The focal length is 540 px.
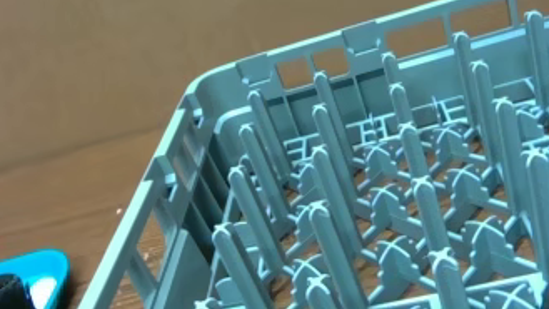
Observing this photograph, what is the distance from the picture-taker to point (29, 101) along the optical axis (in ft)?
2.249

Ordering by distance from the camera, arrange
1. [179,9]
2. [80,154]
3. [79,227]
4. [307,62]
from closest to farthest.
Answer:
[307,62] → [79,227] → [179,9] → [80,154]

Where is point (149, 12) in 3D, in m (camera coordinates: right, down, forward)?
(-0.141, -0.160, 0.602)

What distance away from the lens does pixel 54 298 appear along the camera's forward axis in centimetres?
42.7

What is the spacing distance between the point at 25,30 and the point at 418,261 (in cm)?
52.8

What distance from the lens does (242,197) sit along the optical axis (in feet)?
1.131

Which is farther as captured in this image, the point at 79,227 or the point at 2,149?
the point at 2,149

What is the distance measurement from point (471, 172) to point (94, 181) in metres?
0.420

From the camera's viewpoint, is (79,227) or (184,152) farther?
(79,227)

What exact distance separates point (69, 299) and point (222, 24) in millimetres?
321

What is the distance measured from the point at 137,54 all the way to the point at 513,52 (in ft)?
1.360

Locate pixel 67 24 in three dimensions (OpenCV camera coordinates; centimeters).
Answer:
(-24.0, -15.2, 62.2)

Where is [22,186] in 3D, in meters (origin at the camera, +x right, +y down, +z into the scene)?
(-0.309, 0.038, 0.674)

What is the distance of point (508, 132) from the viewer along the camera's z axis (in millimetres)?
289

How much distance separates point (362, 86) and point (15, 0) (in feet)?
1.392

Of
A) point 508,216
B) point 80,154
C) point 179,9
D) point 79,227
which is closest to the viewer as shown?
point 508,216

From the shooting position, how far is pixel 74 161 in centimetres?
68.4

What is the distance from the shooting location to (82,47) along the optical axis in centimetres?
63.5

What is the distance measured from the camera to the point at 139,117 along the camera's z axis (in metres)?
0.677

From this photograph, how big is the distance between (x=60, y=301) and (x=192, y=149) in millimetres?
163

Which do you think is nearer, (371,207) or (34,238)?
(371,207)

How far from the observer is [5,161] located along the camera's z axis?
2.431 ft

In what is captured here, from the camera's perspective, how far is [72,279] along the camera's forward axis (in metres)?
0.466
